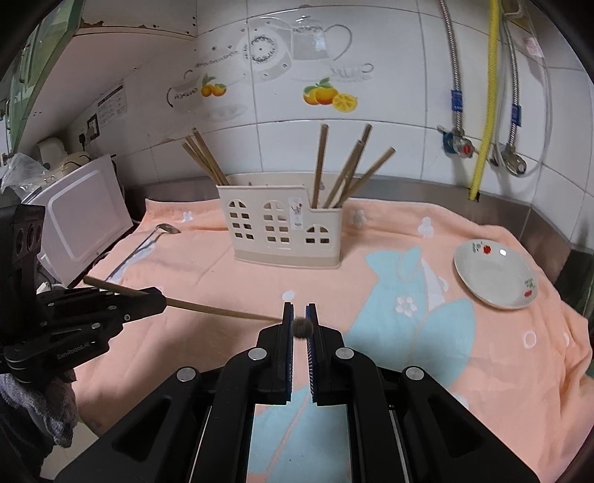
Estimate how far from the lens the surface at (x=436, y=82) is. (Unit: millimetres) The depth is 266 millimetres.
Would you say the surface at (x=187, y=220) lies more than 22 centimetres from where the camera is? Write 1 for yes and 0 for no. 1
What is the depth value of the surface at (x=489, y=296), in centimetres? 25.9 centimetres, roughly.
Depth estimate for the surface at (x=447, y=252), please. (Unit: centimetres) Approximately 37.0 centimetres.
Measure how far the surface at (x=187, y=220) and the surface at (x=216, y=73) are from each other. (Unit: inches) ~14.5 inches
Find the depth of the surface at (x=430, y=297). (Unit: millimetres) 300 millimetres or so.
